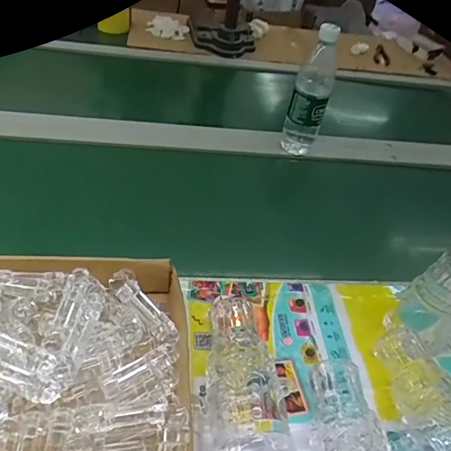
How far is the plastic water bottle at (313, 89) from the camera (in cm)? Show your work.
Endpoints: (330, 23), (295, 155)
Physical size ≈ 23.6 cm
Size in pixels = sqrt((330 - 295)^2 + (155 - 23)^2) = 137 px
Focal length ≈ 440 px
Depth = focal length * physical size / size in pixels = 440 * 23.6 / 137 = 75.8 cm
